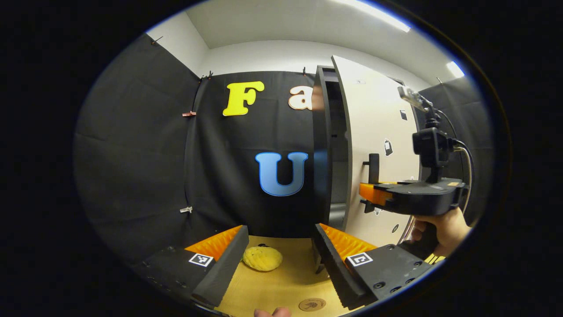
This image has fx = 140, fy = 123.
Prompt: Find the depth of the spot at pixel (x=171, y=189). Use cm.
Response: 59.8

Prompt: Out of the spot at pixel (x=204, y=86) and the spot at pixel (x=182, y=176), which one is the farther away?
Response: spot at pixel (x=204, y=86)

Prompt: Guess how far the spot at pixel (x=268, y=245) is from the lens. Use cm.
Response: 67.9

